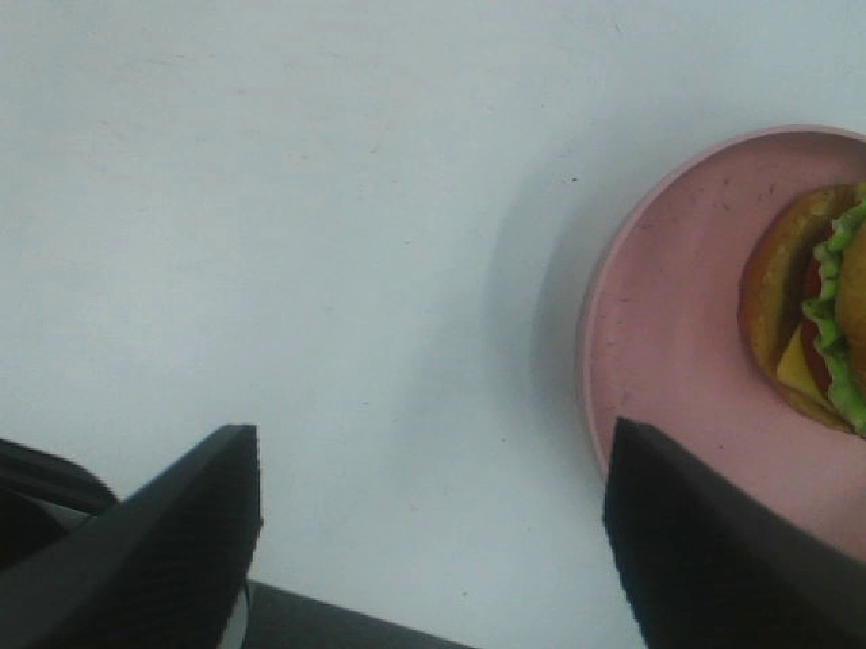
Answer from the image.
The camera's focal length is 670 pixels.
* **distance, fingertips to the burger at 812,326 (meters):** 0.203
